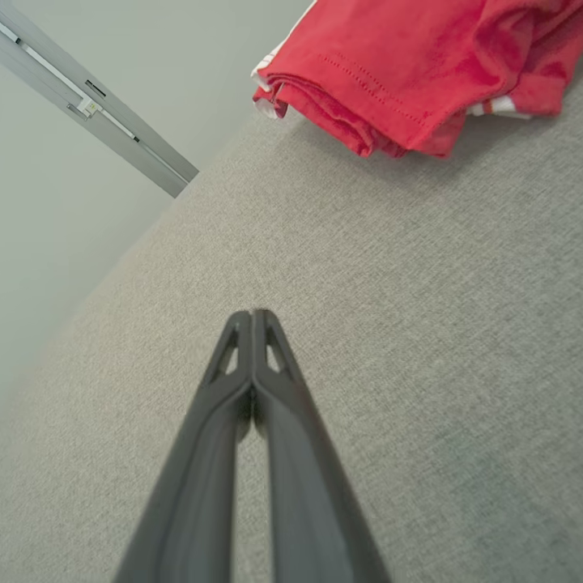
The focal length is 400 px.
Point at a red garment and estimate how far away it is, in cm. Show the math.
Pixel: (384, 65)
Opposite edges: (264, 78), (571, 78)
Span in the image = 571 - 264 = 307 px
True span: about 14.5 cm
Distance from the camera = focal length * true span / span in the image = 400 * 14.5 / 307 = 18.9 cm
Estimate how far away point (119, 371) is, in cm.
31.1
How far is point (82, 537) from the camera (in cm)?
24.9
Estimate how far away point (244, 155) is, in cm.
35.7
